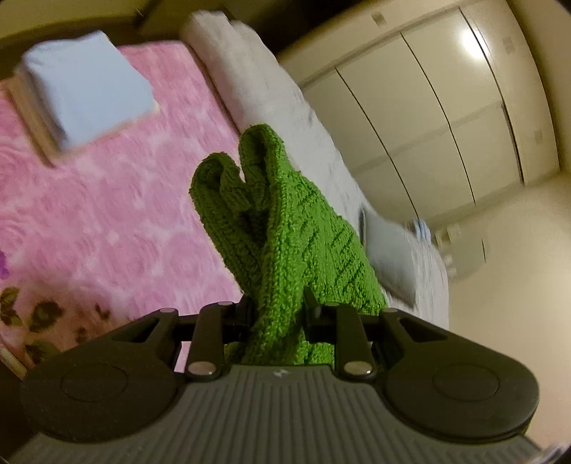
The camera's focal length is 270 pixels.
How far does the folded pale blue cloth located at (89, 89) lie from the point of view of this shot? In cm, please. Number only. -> 33.0
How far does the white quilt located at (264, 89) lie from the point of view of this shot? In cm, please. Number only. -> 85.1
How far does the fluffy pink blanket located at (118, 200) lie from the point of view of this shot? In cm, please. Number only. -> 43.6
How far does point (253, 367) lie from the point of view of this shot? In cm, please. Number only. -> 6.2
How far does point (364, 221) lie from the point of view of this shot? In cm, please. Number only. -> 132.7
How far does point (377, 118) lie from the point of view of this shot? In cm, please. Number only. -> 199.9
